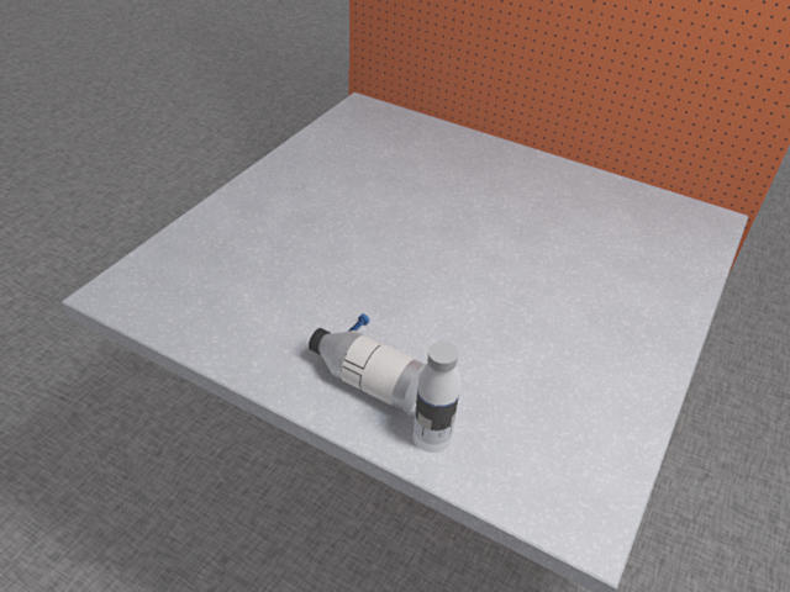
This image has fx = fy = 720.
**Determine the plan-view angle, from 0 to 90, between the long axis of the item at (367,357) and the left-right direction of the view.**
31°

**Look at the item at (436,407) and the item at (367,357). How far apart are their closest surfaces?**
2 cm

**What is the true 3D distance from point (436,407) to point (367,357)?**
12 cm

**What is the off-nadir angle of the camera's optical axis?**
48°

